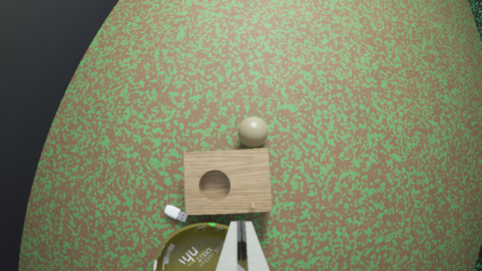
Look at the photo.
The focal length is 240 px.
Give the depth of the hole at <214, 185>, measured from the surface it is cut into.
18mm
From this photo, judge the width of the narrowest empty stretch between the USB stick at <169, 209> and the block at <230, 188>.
7mm
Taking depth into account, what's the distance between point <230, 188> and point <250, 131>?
74mm
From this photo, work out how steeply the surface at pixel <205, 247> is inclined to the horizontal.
0°
